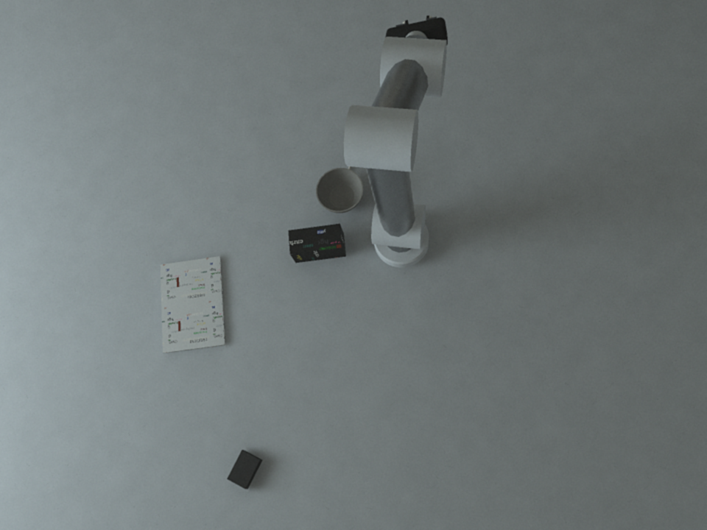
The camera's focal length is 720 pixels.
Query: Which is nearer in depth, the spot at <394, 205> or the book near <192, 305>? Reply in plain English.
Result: Going with the spot at <394, 205>.
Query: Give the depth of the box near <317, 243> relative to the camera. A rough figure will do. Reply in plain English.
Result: Roughly 1.7 meters.
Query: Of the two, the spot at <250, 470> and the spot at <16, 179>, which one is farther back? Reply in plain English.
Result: The spot at <16, 179>, by depth.
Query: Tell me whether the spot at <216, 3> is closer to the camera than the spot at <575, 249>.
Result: no
